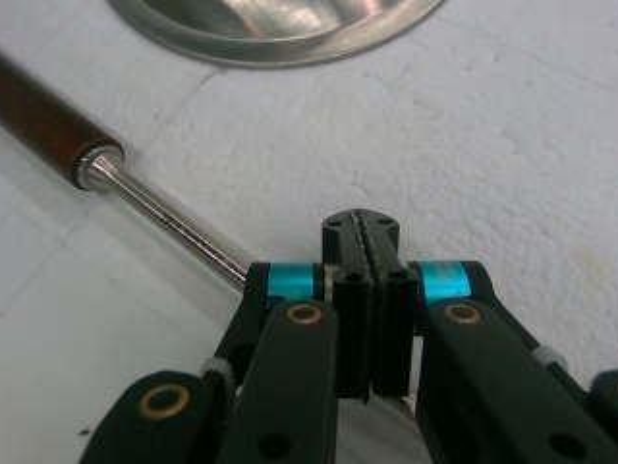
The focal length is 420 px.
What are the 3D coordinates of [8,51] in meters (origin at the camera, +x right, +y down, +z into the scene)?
(-0.104, -0.062, 0.145)

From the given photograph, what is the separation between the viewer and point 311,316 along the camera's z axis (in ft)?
0.223

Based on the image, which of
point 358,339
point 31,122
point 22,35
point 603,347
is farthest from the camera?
point 22,35

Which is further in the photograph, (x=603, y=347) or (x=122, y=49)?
(x=122, y=49)

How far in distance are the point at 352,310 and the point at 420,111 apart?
77 millimetres

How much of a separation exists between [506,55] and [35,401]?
0.540 feet

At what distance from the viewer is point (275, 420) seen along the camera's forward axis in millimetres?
47

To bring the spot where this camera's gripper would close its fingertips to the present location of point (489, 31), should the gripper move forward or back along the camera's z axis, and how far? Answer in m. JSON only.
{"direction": "forward", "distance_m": 0.022}

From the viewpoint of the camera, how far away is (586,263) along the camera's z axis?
0.106 metres

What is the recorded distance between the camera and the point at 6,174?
0.416ft

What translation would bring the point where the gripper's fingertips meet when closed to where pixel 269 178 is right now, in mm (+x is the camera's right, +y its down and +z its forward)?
(-21, -22, 8)

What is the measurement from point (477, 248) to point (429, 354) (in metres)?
0.052

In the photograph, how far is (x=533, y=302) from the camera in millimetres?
104

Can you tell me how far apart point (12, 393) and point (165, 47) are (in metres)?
0.111

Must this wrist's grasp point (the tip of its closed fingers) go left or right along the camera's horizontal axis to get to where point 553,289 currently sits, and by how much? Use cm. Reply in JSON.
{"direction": "right", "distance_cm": 5.2}

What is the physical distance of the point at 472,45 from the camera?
133 mm

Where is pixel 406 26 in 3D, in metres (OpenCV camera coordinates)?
(0.032, -0.067, 0.137)

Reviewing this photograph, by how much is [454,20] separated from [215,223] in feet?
0.336

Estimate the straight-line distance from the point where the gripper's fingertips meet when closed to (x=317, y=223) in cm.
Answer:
1.2

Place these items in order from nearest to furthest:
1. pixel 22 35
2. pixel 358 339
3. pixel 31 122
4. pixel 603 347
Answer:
pixel 358 339 → pixel 603 347 → pixel 31 122 → pixel 22 35

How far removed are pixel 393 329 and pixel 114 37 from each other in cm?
13.6

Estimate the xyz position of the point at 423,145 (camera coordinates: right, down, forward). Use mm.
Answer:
(33, -25, 121)

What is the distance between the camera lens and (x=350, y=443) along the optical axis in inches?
3.74

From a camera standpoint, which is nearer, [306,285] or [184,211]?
[306,285]

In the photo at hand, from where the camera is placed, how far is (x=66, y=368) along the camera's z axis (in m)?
0.106

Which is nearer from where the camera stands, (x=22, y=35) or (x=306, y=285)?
(x=306, y=285)

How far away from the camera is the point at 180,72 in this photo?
136 mm
